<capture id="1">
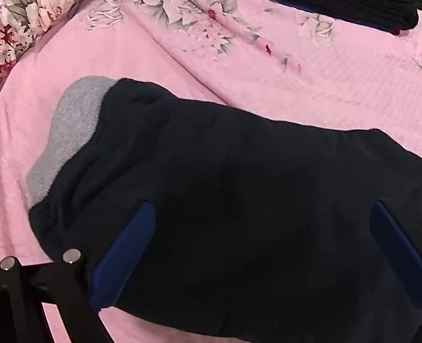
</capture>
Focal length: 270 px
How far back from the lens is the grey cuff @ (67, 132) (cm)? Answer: 16 cm
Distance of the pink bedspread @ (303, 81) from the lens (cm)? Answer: 25 cm
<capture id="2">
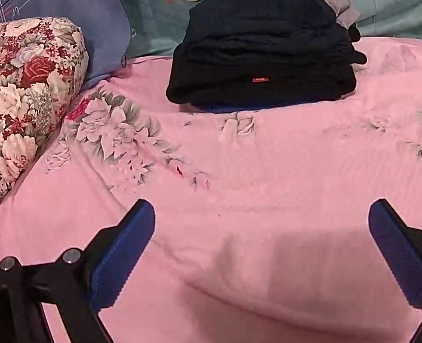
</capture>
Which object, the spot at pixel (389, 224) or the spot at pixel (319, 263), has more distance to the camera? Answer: the spot at pixel (319, 263)
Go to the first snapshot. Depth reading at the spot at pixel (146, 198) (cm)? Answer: 16 cm
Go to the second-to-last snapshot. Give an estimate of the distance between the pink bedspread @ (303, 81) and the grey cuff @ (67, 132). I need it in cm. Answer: 23 cm
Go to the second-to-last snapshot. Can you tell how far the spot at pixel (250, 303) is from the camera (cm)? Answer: 14 cm
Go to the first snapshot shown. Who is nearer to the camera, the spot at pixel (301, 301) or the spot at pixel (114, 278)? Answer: the spot at pixel (114, 278)
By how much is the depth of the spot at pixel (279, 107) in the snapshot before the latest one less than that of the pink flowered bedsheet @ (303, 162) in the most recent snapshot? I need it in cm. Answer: 5 cm
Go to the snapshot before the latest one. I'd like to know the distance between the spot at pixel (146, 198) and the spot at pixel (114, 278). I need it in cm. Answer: 8 cm
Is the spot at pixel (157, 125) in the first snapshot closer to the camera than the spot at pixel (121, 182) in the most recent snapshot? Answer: yes
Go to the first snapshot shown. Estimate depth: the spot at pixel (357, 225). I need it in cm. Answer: 16 cm
